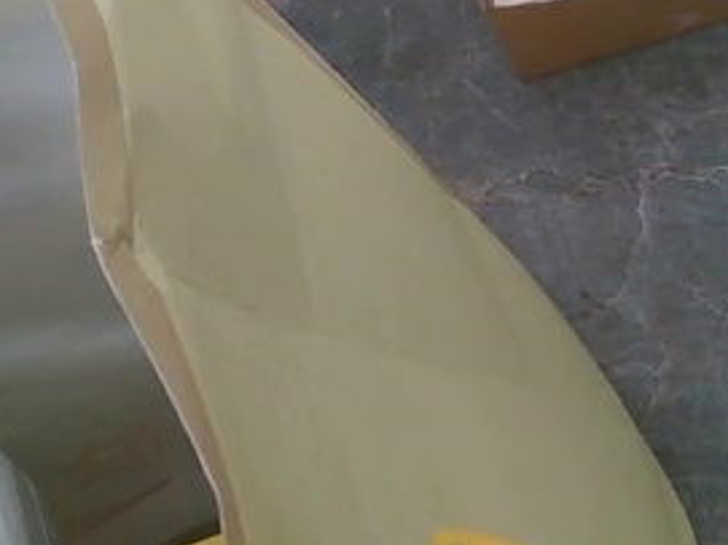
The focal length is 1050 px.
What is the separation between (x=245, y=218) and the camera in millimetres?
101

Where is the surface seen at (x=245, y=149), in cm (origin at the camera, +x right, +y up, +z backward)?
(-1.2, 1.3, -10.7)

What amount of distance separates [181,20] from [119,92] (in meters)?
0.020

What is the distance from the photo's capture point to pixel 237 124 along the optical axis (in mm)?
106

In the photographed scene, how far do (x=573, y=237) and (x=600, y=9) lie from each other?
7.4 cm

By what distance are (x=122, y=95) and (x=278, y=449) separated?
0.032m

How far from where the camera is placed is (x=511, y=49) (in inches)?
13.01

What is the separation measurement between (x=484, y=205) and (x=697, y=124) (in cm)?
7.3

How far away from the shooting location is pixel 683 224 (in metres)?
0.330

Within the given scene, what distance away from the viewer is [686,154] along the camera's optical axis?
0.334 meters

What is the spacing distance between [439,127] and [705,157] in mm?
89

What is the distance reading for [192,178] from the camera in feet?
0.305

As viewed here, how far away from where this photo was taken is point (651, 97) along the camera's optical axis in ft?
1.117

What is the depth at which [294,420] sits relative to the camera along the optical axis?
9.5cm

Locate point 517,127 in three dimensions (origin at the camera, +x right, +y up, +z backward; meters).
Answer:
(0.052, 0.049, -0.354)

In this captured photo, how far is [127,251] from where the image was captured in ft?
0.263

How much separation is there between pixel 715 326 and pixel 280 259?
24.5 cm

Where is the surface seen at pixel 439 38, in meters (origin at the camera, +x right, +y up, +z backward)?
(0.027, 0.084, -0.370)
